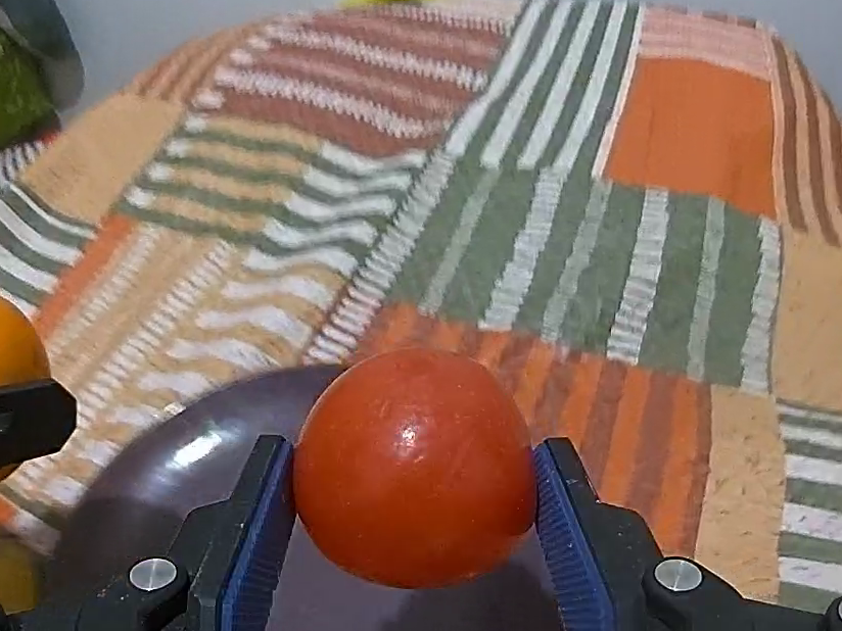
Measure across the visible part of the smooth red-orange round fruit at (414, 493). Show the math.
Actual size: about 4.3 cm
Edges: (398, 350), (425, 586)
Apparent size = sqrt((425 - 398)^2 + (586 - 350)^2) = 238 px
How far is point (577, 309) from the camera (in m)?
0.302
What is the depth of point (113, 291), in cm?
35.0
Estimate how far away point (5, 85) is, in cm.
124.7
